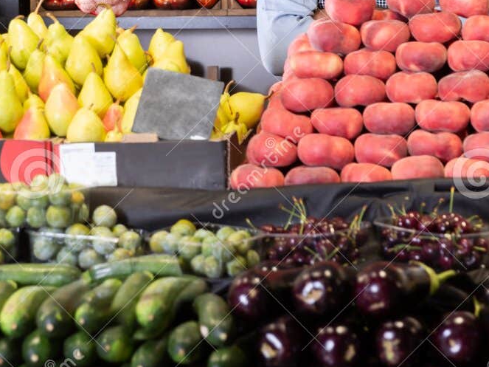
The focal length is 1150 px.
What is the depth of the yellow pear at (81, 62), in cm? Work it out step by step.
Opposite edges: (76, 35), (99, 75)
Actual size: about 10.2 cm
Apparent size = sqrt((99 - 76)^2 + (75 - 35)^2) = 46 px
Depth = focal length * actual size / apparent size = 1150 * 10.2 / 46 = 255.0 cm
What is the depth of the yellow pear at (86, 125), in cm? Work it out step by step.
Opposite edges: (66, 132), (106, 132)
Actual size: about 7.9 cm
Apparent size = 106 - 66 = 40 px
Depth = focal length * actual size / apparent size = 1150 * 7.9 / 40 = 227.1 cm
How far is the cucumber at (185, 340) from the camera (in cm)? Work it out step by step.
Opposite edges: (185, 321), (185, 365)
Actual size: about 6.0 cm
Apparent size = 365 - 321 = 44 px
Depth = focal length * actual size / apparent size = 1150 * 6.0 / 44 = 156.8 cm
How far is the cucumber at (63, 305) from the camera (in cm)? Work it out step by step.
Opposite edges: (78, 279), (54, 338)
Actual size: about 9.1 cm
Apparent size = sqrt((78 - 54)^2 + (338 - 279)^2) = 64 px
Depth = focal length * actual size / apparent size = 1150 * 9.1 / 64 = 163.5 cm
